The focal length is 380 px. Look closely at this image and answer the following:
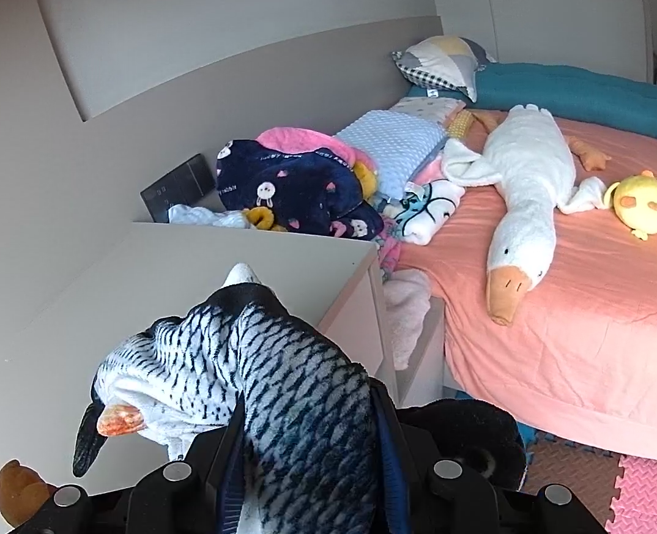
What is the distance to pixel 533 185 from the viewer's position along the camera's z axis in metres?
0.773

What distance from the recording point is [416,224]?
80.6 centimetres

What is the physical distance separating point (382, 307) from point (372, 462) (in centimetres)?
36.1

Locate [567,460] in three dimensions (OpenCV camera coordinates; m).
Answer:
(0.645, 0.487, 0.749)

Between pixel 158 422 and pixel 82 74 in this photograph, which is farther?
pixel 82 74

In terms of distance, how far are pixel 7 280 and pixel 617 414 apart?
124.5cm

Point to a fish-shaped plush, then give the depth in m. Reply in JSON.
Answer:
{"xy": [301, 433], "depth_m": 0.091}

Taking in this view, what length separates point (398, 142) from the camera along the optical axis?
3.129ft

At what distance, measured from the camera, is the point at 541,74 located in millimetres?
1398

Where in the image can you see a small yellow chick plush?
(644,203)

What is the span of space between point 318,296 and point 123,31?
0.650 m

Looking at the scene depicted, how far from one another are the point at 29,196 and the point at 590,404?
118.1cm

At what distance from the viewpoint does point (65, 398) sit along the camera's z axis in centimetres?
30.7

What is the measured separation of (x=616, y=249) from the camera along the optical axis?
2.265 ft

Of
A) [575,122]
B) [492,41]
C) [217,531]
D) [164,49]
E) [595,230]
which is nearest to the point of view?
[217,531]

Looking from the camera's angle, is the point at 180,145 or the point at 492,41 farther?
the point at 492,41

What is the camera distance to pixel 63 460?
24.4cm

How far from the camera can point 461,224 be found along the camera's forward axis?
0.853 meters

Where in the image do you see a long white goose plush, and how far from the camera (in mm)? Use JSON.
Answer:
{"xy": [527, 188], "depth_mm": 774}

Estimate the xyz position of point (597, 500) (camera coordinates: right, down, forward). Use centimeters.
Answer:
(69.6, 56.1, 62.8)
